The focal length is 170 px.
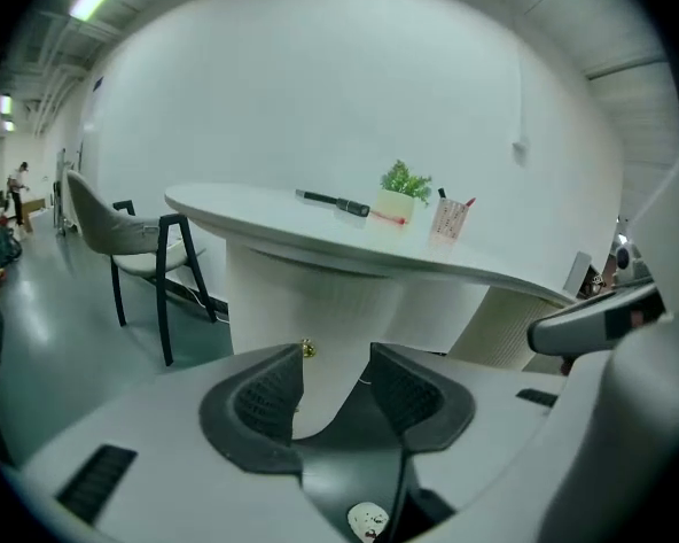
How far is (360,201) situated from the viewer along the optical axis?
680 millimetres

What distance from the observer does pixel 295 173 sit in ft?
2.140

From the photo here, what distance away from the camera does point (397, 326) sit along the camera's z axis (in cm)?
91.7

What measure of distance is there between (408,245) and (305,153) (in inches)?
26.82

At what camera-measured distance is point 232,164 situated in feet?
2.116

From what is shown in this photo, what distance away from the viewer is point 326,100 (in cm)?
52.1

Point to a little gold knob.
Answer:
(307,349)

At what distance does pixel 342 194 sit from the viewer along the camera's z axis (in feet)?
2.213

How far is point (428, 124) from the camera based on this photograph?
532 millimetres

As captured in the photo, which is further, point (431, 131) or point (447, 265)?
point (431, 131)

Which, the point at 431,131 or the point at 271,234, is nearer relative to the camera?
the point at 271,234

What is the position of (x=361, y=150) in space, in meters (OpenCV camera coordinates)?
(0.090, -0.482, 0.601)

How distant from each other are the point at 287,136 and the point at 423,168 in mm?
590

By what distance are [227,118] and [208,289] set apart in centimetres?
91.6

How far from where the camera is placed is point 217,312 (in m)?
0.947

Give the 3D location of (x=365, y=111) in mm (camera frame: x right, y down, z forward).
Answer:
(105, -639, 534)

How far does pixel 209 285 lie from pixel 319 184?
2.700 feet

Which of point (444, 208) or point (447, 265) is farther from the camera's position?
point (444, 208)
